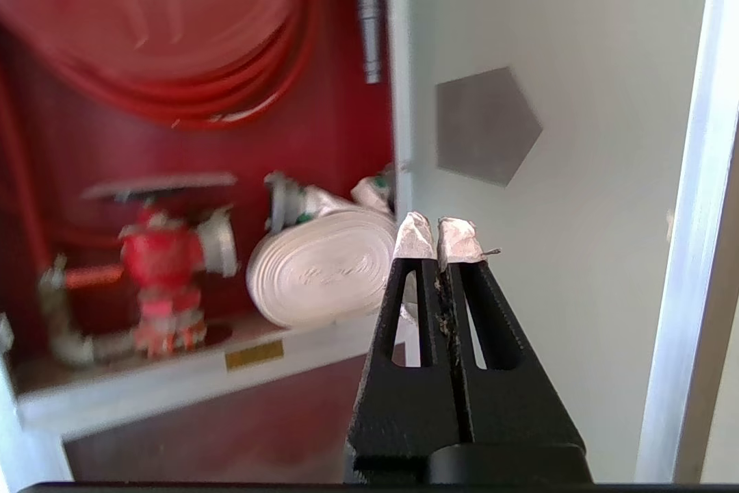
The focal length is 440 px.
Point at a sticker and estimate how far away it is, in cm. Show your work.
Pixel: (254, 355)
Edges: (225, 363), (283, 348)
Span in pixels = √((283 - 225)² + (363 - 348)²) = 60 px
True span ≈ 9.0 cm
Depth = focal length · true span / span in pixels = 440 · 9.0 / 60 = 66.0 cm
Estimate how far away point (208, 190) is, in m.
0.759
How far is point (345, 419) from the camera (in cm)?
82.3
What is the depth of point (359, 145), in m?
0.856
